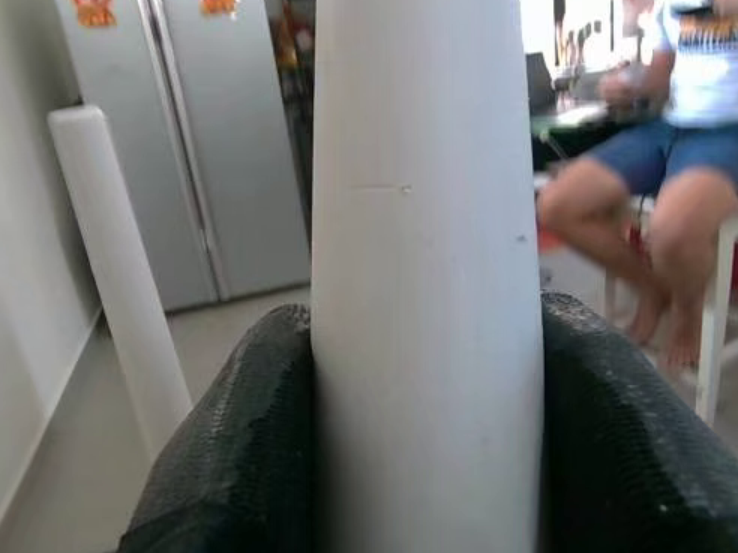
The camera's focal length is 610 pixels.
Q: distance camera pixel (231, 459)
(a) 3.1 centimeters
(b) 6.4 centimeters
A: (b)
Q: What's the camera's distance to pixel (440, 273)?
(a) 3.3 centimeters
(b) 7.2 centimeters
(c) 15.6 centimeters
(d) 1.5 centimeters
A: (b)
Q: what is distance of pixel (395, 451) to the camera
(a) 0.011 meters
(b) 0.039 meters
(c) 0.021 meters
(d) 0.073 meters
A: (d)
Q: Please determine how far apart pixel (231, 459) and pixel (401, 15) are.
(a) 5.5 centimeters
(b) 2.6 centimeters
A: (a)
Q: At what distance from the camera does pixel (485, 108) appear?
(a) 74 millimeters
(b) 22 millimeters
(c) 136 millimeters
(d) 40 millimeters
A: (a)
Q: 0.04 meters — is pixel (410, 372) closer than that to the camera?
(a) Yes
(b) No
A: (b)
